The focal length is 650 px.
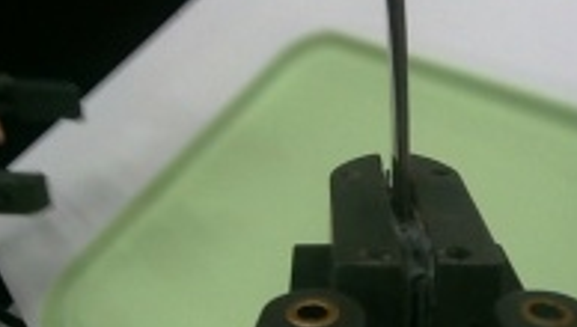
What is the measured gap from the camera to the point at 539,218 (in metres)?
0.28

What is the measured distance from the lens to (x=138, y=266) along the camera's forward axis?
410mm

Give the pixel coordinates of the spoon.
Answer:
[394, 40]

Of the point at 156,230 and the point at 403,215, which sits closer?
the point at 403,215

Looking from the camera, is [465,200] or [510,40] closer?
[465,200]

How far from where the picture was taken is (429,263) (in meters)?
0.08

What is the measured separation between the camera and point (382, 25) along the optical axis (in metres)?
0.44

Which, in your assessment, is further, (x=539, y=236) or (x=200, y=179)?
(x=200, y=179)

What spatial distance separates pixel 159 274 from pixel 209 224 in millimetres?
42

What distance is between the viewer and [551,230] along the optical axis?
278mm

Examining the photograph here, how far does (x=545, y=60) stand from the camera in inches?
13.55

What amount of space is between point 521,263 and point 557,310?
0.22 metres

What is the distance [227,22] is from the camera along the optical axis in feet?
1.82

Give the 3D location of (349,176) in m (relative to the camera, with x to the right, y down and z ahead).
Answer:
(0.011, 0.002, 0.113)

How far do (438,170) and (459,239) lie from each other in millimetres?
32

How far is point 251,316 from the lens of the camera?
338mm

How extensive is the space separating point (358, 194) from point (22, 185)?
273 millimetres

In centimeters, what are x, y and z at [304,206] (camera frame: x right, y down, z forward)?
(1.0, 2.5, 36.9)
